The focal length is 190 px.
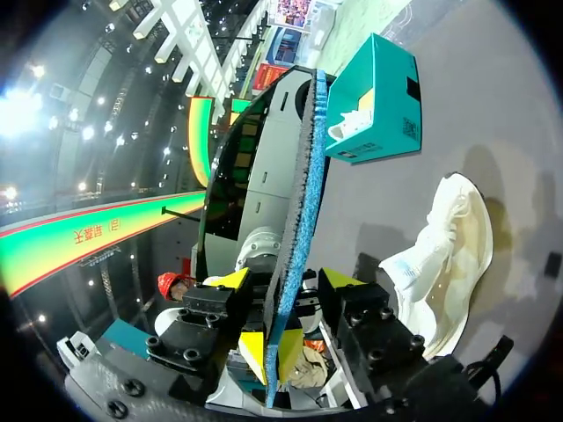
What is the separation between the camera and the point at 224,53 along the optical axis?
213.82 inches

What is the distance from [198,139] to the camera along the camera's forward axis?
18.708ft

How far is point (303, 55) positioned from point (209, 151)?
176.57 inches

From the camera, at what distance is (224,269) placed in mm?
2612

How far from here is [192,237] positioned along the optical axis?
577.1 cm

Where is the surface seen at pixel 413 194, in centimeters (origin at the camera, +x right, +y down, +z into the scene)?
(27.3, -1.6, 33.1)

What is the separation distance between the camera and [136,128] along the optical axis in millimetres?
4005

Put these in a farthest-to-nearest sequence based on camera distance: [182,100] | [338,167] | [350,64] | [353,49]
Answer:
1. [182,100]
2. [353,49]
3. [338,167]
4. [350,64]

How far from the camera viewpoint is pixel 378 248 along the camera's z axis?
0.422 metres

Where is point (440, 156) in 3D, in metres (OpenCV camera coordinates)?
(0.297, -0.087, 0.260)

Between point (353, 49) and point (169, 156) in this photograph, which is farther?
point (169, 156)

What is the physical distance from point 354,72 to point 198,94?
7279 millimetres

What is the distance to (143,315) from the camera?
4.609 metres

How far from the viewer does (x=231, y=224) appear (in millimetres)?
2600

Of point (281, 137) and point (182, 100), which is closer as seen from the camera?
point (281, 137)

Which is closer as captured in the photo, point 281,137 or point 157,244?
point 281,137

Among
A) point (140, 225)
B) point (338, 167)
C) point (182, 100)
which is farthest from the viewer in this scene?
point (182, 100)

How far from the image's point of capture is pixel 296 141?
100.44 inches

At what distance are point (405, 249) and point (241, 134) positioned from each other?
261.6 cm

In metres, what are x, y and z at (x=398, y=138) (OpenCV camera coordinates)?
(0.231, -0.131, 0.315)

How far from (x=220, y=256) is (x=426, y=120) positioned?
282.2 cm

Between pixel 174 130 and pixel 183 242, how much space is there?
397.7 cm

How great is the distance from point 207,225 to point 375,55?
2.760 m
